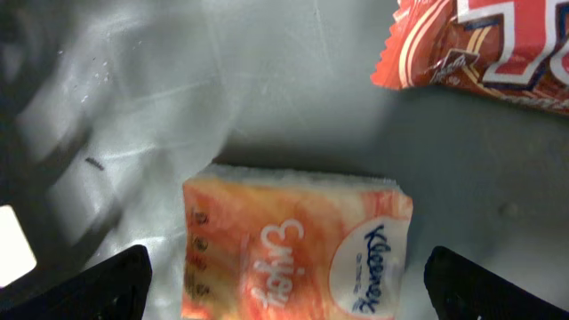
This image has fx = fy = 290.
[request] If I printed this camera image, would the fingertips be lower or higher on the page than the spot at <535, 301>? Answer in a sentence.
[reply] The fingertips are higher in the camera image.
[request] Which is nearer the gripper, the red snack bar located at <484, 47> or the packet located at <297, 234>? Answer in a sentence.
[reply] Comparing the packet located at <297, 234> with the red snack bar located at <484, 47>, the fingertips are nearer to the packet.
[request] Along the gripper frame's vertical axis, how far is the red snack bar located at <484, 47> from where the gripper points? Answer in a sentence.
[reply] In the tool frame, the vertical correction needed to align with the red snack bar located at <484, 47> is 0.066 m up.
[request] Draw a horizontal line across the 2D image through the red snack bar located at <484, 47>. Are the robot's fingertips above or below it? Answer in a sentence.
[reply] The robot's fingertips appear below the red snack bar located at <484, 47> in the 2D image.
